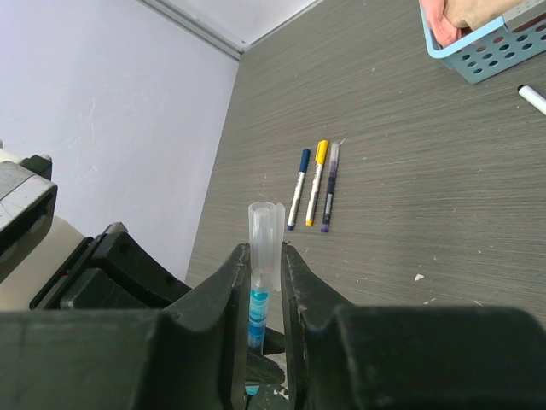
Say the depth of the point at column 96, row 231.
Options: 11 inches | 18 inches | 30 inches
-> 30 inches
Give me the depth of the point at column 287, row 153.
Options: 9 inches | 15 inches | 41 inches | 25 inches
-> 25 inches
Tell me how far into the scene the point at column 330, row 301 sits, measured from the camera. Give it in inches. No need to be exact.
-> 3 inches
The point at column 104, row 80 — depth?
Options: 30 inches | 53 inches
-> 30 inches
distance the point at column 438, row 342 and the point at column 323, row 67
Options: 50 inches | 25 inches
-> 25 inches
